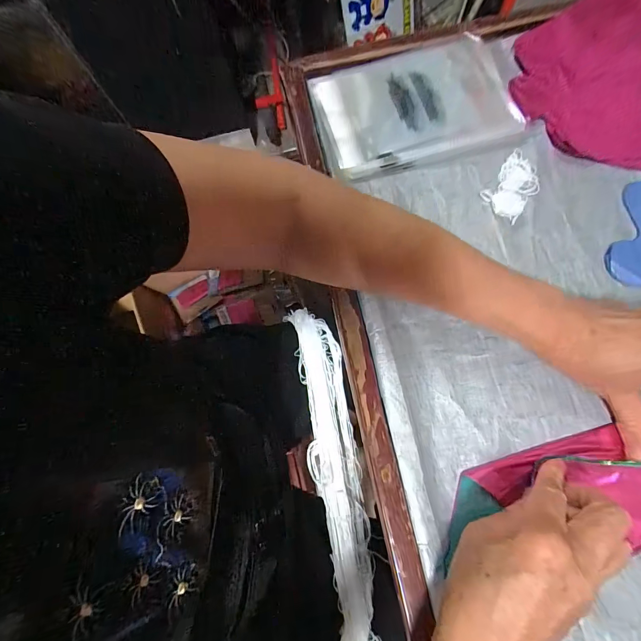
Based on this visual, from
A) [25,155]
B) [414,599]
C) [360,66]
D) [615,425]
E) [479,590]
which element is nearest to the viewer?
[25,155]

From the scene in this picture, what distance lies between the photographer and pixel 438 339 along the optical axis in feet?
1.013

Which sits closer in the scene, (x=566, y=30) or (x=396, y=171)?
(x=396, y=171)

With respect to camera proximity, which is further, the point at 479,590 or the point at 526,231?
the point at 526,231

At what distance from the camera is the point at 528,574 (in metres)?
0.198

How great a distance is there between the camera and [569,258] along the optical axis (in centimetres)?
32.5

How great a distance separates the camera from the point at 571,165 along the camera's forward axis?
352mm

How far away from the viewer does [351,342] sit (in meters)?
0.297

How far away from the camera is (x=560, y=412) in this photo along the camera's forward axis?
28.7 centimetres

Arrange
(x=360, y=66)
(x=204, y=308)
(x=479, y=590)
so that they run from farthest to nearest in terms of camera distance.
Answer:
(x=204, y=308) > (x=360, y=66) > (x=479, y=590)

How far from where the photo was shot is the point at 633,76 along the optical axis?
1.271ft

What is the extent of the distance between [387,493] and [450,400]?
9.2 cm

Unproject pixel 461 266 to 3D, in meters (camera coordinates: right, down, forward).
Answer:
(0.103, -0.040, 0.250)

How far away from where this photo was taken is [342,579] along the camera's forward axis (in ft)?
1.301

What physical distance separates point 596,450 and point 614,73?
41.3 cm

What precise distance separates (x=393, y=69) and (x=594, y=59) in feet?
0.755

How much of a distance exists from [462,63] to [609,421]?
385 mm

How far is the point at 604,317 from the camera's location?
25.5 centimetres

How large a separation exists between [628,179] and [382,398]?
334 millimetres

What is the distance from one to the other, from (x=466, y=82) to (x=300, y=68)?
0.184 meters

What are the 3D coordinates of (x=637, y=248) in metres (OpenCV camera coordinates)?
(0.298, -0.067, 0.322)

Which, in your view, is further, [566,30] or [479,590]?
[566,30]

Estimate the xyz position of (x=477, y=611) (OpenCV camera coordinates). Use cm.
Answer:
(9.2, 17.1, 20.2)
